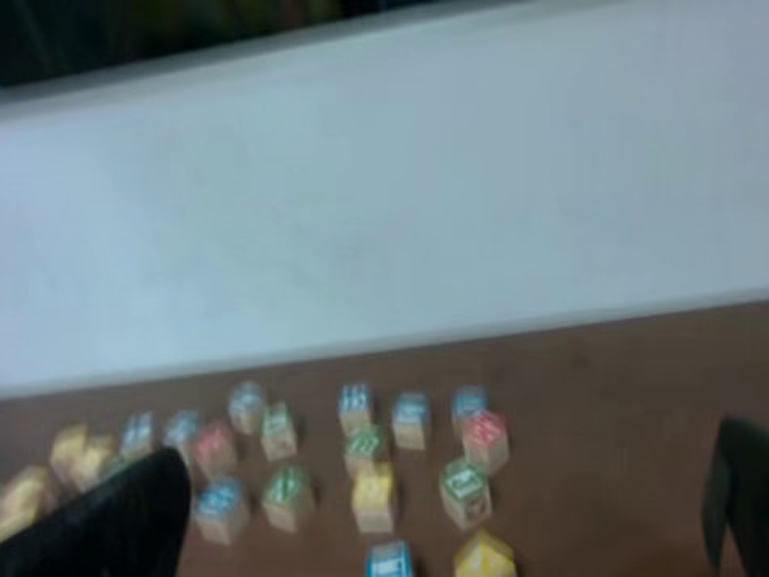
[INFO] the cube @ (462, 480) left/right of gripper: Right
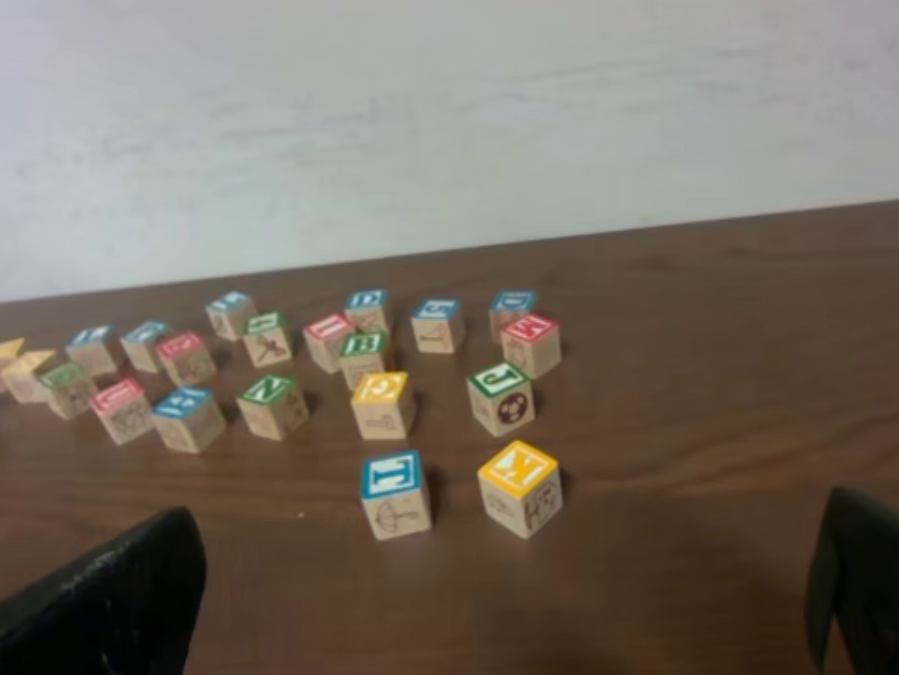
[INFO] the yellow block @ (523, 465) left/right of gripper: Right
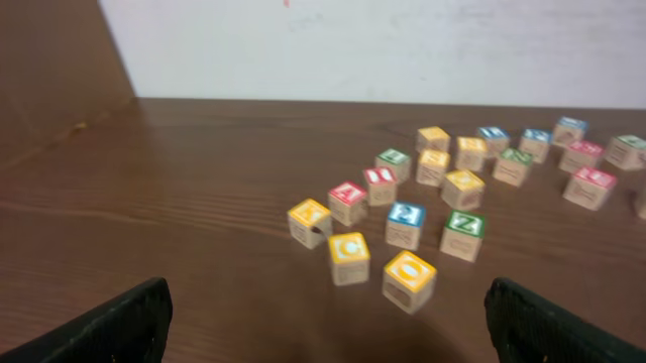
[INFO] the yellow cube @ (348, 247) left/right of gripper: Right
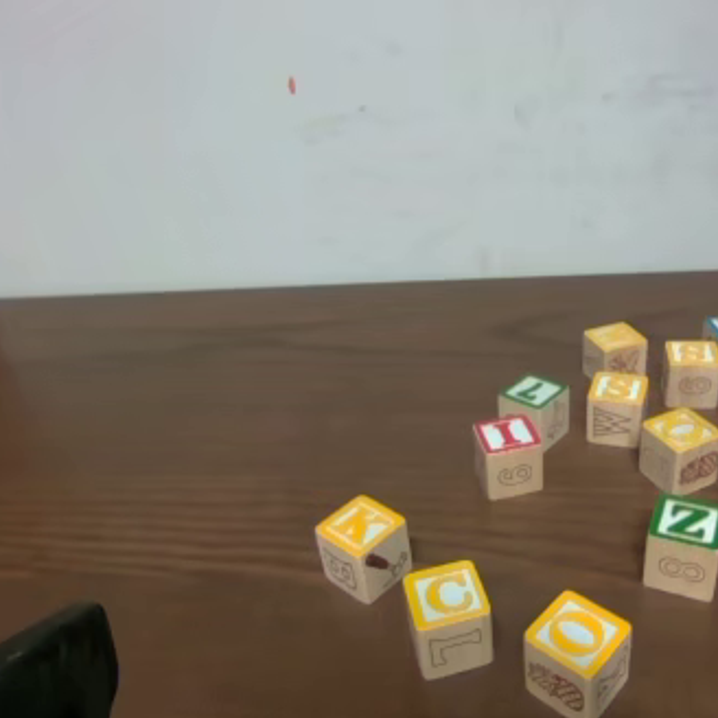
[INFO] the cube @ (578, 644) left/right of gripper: Right
